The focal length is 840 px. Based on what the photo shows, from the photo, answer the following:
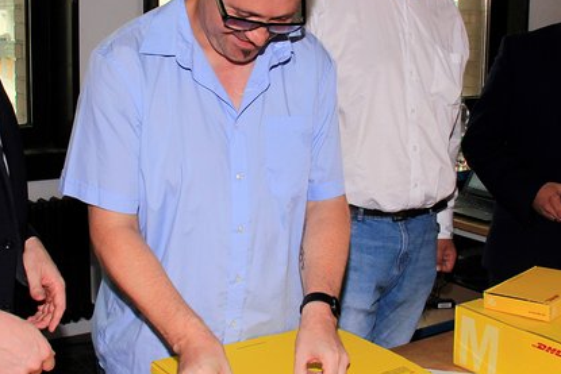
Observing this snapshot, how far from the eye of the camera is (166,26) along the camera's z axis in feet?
5.01

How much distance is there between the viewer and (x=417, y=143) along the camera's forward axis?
236cm

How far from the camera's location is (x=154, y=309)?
1389mm

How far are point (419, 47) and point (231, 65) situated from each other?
973 millimetres

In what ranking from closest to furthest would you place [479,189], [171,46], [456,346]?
1. [171,46]
2. [456,346]
3. [479,189]

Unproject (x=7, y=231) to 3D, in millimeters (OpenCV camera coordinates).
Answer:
(-464, 76, 1413)

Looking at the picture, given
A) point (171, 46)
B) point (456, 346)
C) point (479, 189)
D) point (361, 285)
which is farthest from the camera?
point (479, 189)

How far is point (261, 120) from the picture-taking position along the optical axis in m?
1.58

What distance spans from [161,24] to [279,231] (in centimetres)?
45

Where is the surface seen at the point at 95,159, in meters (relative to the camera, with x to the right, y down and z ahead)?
(-0.33, -0.05, 1.48)

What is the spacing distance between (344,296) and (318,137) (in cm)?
77

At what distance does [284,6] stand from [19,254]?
0.63m

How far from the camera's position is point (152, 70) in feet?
4.95

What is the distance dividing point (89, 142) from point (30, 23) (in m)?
2.49

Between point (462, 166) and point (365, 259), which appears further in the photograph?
point (462, 166)

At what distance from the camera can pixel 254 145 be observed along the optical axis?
5.14ft

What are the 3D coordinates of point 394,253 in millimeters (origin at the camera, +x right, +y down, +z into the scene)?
(310, 180, 2346)

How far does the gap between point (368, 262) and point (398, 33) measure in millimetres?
651

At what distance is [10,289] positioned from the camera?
1.44 metres

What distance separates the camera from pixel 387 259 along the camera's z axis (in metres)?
2.34

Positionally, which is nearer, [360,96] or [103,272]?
[103,272]

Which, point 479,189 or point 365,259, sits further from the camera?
point 479,189

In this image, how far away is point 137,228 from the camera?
1.53m
